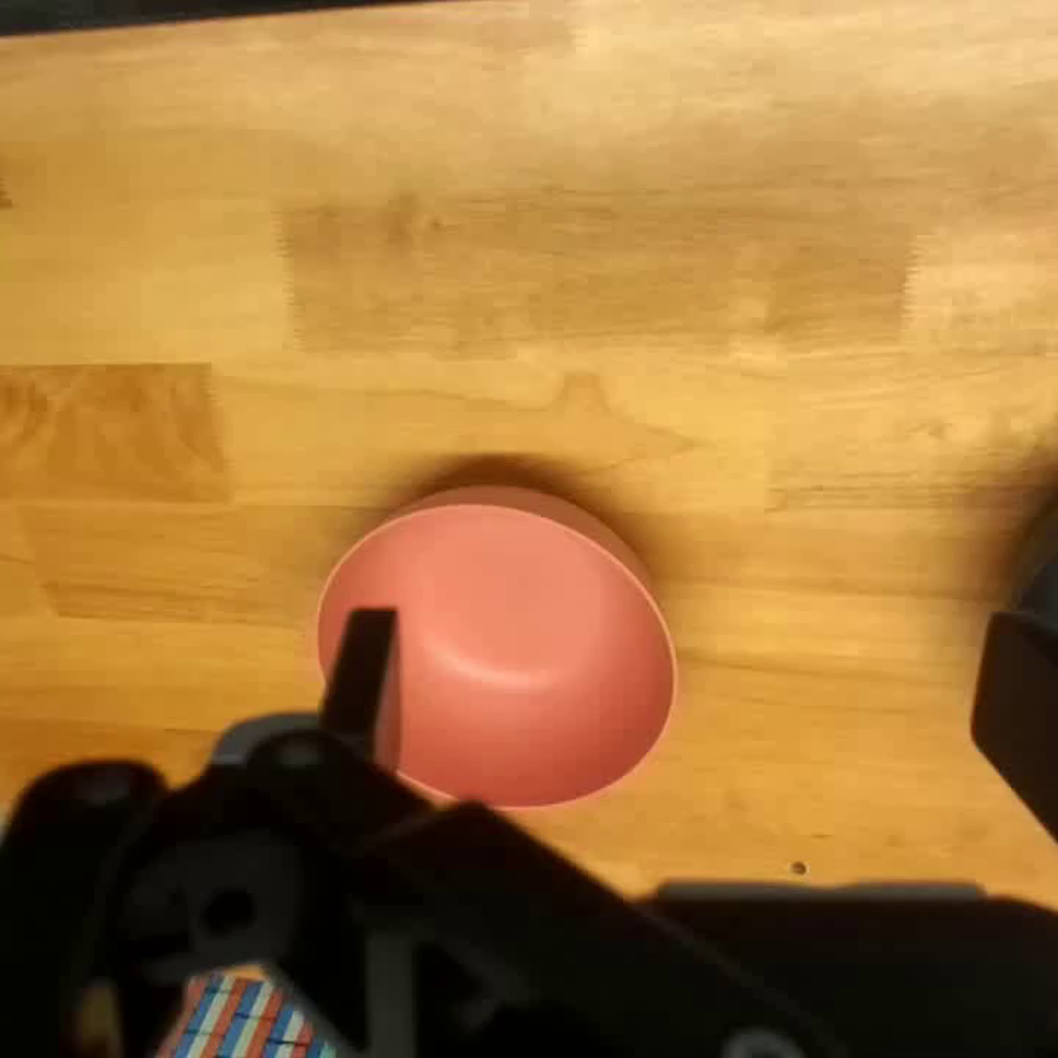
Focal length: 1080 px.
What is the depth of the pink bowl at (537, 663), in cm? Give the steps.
Physical span: about 16.7 cm
Edge pixels: (407, 508), (600, 789)
Apparent span = sqrt((600 - 407)^2 + (789 - 508)^2) = 341 px
Depth = focal length * physical span / apparent span = 1080 * 16.7 / 341 = 52.9 cm
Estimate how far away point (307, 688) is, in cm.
61.4
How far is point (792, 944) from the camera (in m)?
0.090
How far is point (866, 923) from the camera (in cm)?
9.2
